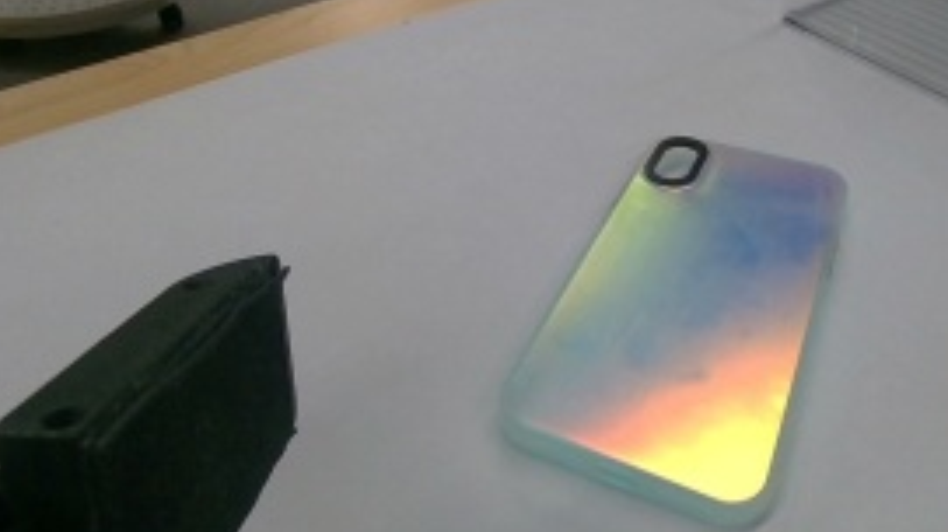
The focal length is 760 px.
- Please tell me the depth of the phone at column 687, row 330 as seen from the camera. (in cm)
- Roughly 23.1 centimeters
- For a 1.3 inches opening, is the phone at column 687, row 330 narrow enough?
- No
